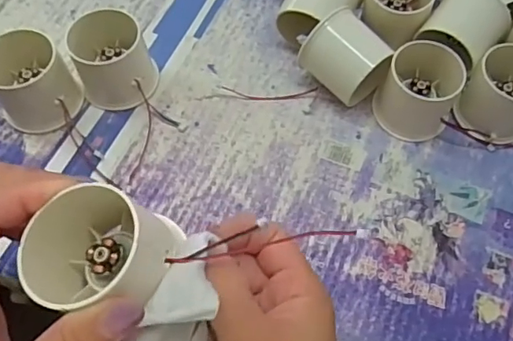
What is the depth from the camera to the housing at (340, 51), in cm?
38.2
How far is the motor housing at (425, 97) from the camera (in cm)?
38.0
